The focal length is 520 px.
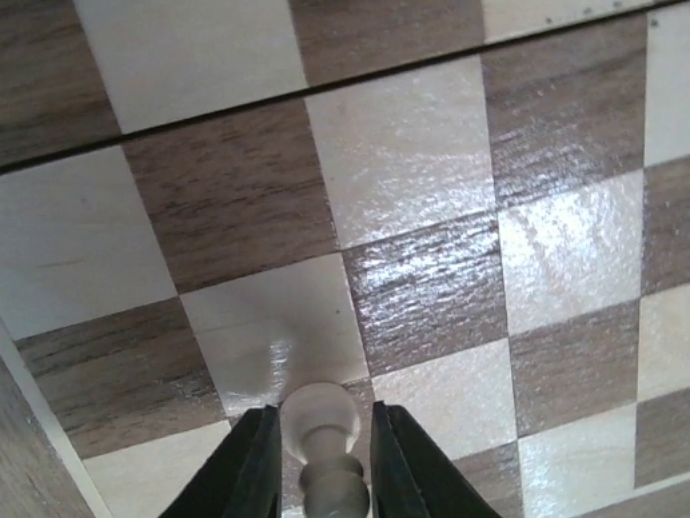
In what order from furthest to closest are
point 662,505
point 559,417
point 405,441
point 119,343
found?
point 662,505, point 559,417, point 119,343, point 405,441

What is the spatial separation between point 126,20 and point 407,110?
0.047 m

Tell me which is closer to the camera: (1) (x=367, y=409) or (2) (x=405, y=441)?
(2) (x=405, y=441)

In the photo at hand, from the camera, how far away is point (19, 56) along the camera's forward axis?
75mm

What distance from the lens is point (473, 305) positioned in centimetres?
10.8

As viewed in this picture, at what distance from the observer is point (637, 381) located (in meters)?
0.126

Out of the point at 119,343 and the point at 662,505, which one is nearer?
the point at 119,343

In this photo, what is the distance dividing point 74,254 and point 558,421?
0.366 feet

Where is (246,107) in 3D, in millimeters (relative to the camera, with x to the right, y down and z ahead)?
(-16, -25, 84)

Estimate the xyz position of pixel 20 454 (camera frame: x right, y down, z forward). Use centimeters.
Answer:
(-6.4, 3.9, 10.1)

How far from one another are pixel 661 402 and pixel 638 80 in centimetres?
8.0

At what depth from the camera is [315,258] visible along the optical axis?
3.81 inches

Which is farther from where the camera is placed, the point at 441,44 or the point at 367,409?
the point at 367,409

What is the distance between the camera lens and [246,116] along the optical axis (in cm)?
8.4

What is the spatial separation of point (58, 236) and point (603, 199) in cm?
10.1

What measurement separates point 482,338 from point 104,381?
7.6 centimetres

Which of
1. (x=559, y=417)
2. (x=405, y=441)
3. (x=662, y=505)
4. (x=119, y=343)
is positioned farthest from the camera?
(x=662, y=505)

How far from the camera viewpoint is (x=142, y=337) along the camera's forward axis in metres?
0.096

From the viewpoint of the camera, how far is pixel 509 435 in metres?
0.125

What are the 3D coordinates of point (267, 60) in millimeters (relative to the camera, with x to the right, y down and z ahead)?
(-12, -32, 82)

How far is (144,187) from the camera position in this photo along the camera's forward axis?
0.086 meters

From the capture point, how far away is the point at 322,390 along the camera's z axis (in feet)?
0.349
